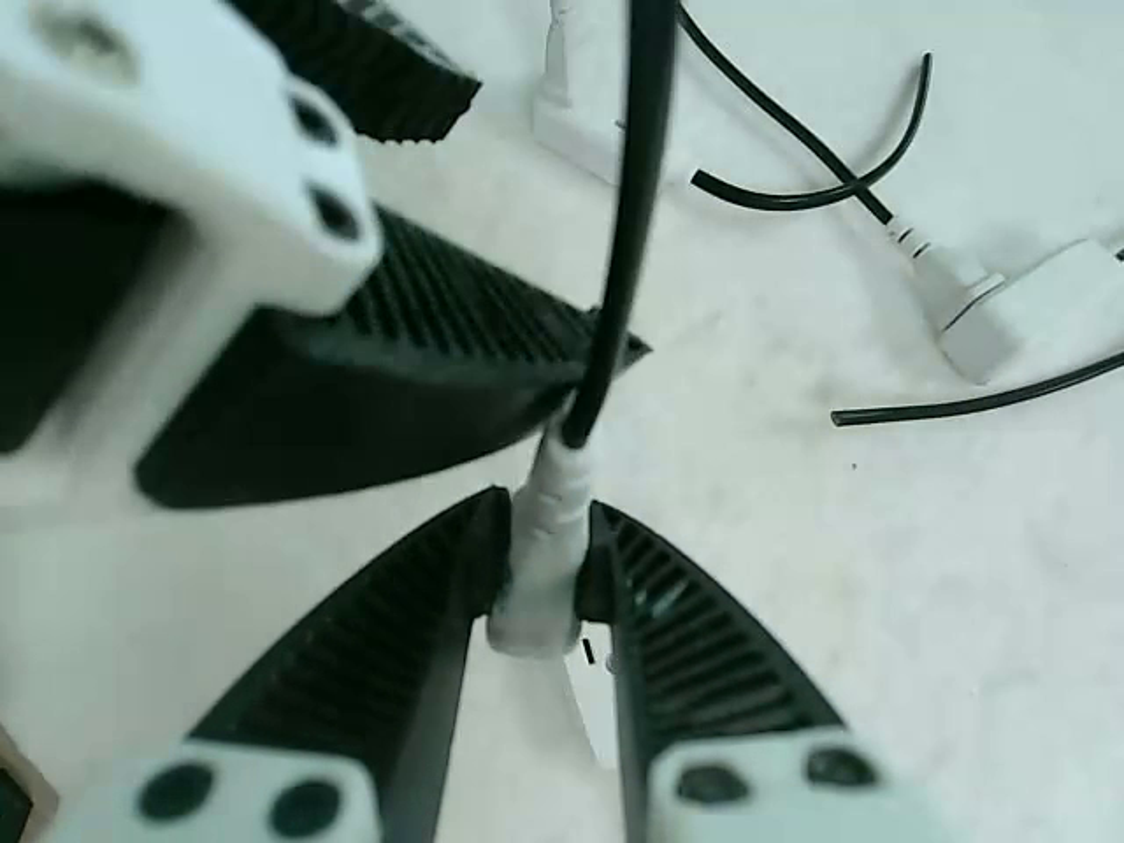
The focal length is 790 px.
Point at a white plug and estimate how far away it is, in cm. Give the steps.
Pixel: (531, 606)
Endpoints: (512, 523), (589, 531)
Apparent span = √((589 - 512)² + (531 - 523)²) = 77 px
True span ≈ 1.2 cm
Distance = focal length · true span / apparent span = 790 · 1.2 / 77 = 12.3 cm
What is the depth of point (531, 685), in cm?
22.2
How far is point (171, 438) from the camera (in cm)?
6.6
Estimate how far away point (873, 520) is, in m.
0.24
